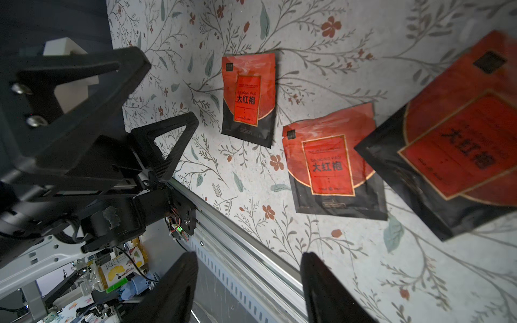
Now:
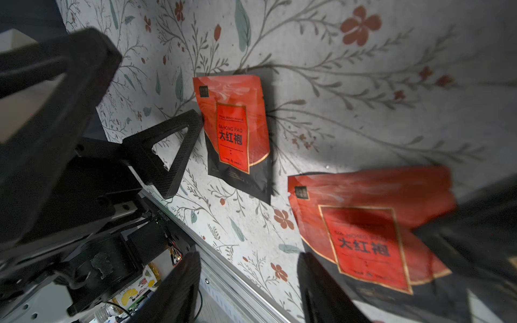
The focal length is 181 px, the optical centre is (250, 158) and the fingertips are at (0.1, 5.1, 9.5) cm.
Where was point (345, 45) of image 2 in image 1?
[323, 37]
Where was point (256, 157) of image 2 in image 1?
[264, 112]
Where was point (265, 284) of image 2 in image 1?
[255, 228]
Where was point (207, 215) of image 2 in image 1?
[213, 175]
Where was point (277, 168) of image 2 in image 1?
[276, 121]
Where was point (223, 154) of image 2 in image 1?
[238, 113]
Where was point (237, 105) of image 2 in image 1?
[254, 75]
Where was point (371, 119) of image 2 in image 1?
[335, 80]
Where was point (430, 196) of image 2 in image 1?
[363, 124]
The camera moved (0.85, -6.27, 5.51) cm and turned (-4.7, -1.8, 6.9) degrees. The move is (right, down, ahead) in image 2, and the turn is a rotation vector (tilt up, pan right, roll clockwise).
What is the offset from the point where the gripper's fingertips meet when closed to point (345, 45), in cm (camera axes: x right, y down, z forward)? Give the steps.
Match in image 1: (323, 37)
Lens distortion: small, but non-square pixels can throw off triangulation
Estimated depth ≈ 8.3 cm
Right of the camera ≈ 4.4 cm
Down from the camera ≈ -4.8 cm
Offset = (right, down, depth) − fingertips = (4.4, -4.8, 8.3) − (0.1, 5.1, 9.5) = (4.3, -9.9, -1.2) cm
Between the fingers? no
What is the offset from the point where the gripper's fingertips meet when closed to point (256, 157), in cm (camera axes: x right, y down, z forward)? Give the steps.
Match in image 1: (264, 112)
Lens distortion: small, but non-square pixels can throw off triangulation
Estimated depth ≈ 13.5 cm
Right of the camera = (x − centre x) × depth / focal length = (256 − 250) × 13.5 / 181 = 0.4 cm
Down from the camera = (y − centre y) × depth / focal length = (157 − 158) × 13.5 / 181 = -0.1 cm
Offset = (right, down, depth) − fingertips = (0.4, -0.1, 13.5) − (0.1, 5.1, 9.5) = (0.3, -5.2, 4.0) cm
Between the fingers? no
